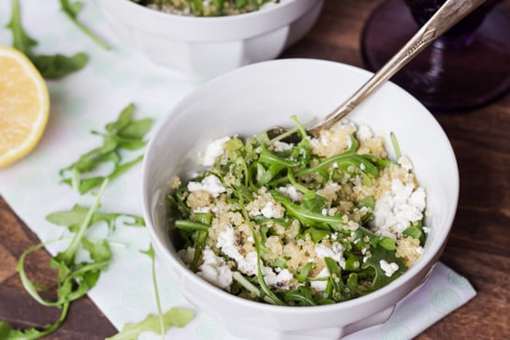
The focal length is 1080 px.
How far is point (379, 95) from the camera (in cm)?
54.0
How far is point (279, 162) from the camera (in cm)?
52.6
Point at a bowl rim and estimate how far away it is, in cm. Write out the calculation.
Pixel: (327, 308)
Edge pixels: (142, 187), (451, 227)
Apparent size = √((451 − 142)² + (227 − 187)²) = 312 px
Actual size ≈ 13.5 cm
Depth = focal length × actual size ÷ apparent size = 1080 × 13.5 ÷ 312 = 46.7 cm
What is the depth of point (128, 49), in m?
0.657
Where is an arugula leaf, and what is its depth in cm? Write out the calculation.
Pixel: (96, 217)
Edge pixels: (46, 216), (144, 221)
Apparent size = √((144 − 46)² + (221 − 216)²) = 98 px
Actual size ≈ 5.1 cm
Depth = focal length × actual size ÷ apparent size = 1080 × 5.1 ÷ 98 = 56.2 cm
